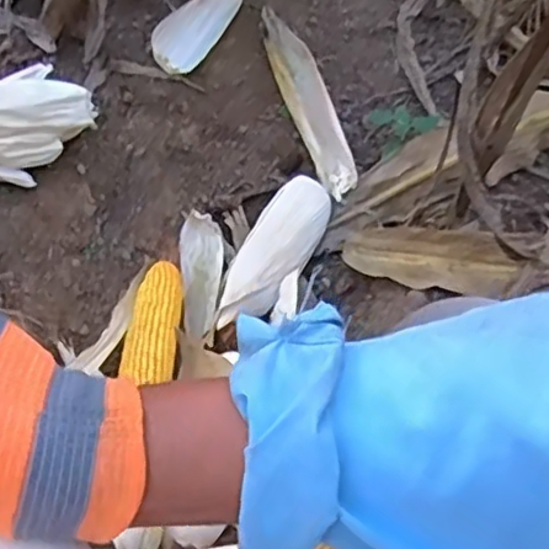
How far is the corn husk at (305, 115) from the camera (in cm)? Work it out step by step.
Edge pixels: (266, 6), (346, 194)
True span ≈ 24.8 cm
Span in the image = √((346 - 266)² + (194 - 6)²) = 204 px
Focal length ≈ 740 px
Distance from the camera = focal length × true span / span in the image = 740 × 24.8 / 204 = 90.0 cm
